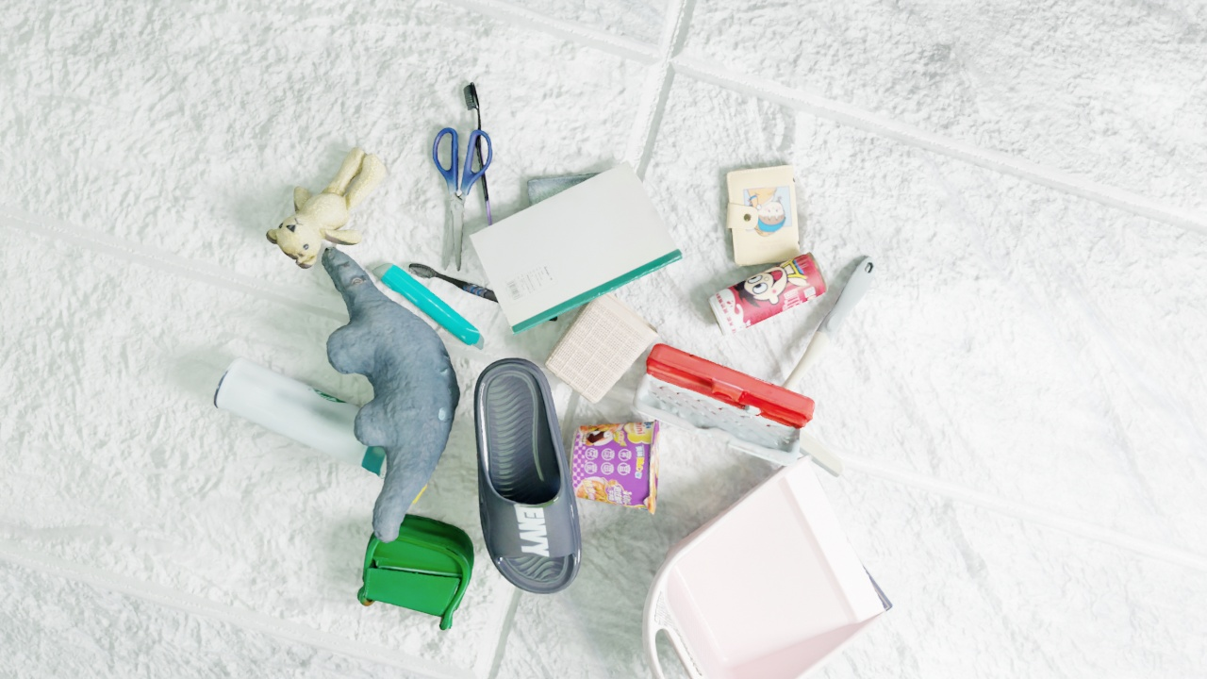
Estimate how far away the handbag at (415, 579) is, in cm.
104.2
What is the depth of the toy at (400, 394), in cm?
99.2
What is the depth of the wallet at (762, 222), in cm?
103.8
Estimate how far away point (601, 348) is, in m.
0.968
